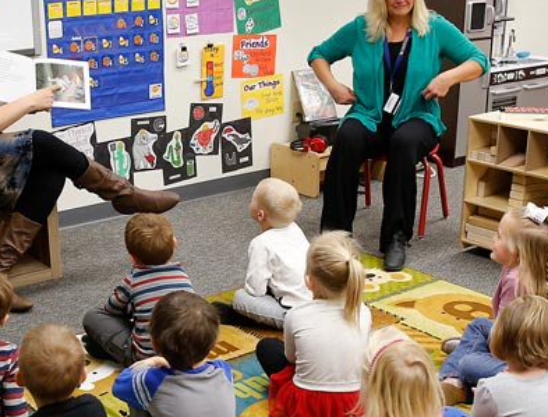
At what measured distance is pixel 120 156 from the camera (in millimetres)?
4925

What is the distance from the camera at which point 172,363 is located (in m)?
2.40

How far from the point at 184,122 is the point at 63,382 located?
3.11 meters

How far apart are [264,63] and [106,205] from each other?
1.21 m

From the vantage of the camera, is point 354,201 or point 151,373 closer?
point 151,373

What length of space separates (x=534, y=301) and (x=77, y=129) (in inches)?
112

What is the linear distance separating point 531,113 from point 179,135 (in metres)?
1.76

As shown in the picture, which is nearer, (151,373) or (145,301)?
(151,373)

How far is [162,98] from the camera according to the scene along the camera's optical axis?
5.01 metres

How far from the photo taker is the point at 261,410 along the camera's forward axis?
3015 millimetres

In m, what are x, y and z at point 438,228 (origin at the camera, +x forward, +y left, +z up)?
(4.90, -0.80, -0.10)

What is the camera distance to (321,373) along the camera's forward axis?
2.86 meters

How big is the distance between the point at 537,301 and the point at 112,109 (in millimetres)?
2868

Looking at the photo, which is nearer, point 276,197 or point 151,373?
point 151,373

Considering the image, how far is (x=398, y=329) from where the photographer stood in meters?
3.58

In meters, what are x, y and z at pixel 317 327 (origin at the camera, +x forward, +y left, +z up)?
(2.83, -0.12, -0.34)

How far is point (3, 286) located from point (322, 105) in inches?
130

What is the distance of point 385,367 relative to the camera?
219cm

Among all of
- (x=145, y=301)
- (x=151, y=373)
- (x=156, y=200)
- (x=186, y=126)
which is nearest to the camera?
(x=151, y=373)

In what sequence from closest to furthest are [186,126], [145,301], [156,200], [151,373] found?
[151,373], [145,301], [156,200], [186,126]

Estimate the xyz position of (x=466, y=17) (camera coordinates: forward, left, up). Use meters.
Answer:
(5.78, -1.09, 1.08)

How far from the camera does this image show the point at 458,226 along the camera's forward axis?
491 centimetres

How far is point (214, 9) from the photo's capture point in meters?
5.12
